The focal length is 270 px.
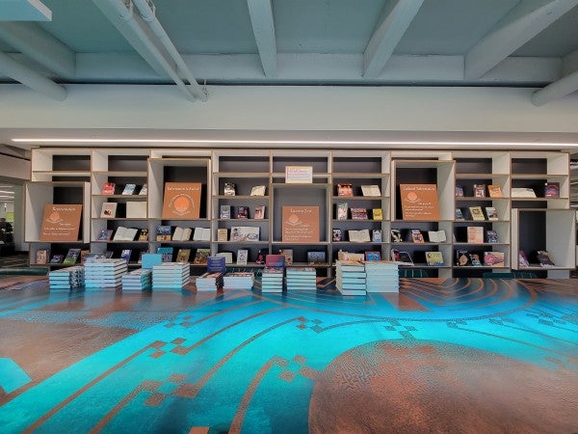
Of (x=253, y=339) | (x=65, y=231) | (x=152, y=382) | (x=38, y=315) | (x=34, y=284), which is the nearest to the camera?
(x=152, y=382)

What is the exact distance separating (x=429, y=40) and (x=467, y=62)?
61 centimetres

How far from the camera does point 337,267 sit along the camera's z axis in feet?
7.97

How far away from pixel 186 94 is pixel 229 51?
0.72m

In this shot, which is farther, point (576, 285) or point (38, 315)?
point (576, 285)

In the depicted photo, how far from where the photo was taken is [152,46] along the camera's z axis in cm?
240

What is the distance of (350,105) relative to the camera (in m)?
3.45

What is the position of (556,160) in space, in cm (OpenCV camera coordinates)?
(451, -95, 457)

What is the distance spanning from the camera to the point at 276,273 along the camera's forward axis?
2.28 m

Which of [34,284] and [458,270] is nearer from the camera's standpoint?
[34,284]

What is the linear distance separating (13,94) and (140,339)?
4.09 m

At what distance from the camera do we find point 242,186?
4891mm

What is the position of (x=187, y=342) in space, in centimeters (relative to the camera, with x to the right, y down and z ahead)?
(-50, 61, 132)

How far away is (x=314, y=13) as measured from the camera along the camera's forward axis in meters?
2.54

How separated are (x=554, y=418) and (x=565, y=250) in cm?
524

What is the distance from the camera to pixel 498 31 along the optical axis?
103 inches

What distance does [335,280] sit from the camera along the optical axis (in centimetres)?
266

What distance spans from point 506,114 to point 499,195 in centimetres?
168

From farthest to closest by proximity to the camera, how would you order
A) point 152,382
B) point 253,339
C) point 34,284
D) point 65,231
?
1. point 65,231
2. point 34,284
3. point 253,339
4. point 152,382

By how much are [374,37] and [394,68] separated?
1.99 ft

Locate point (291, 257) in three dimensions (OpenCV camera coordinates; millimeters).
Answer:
(41, 705, 4664)

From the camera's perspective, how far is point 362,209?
15.4 ft

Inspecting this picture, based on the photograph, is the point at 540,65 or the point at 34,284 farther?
the point at 540,65
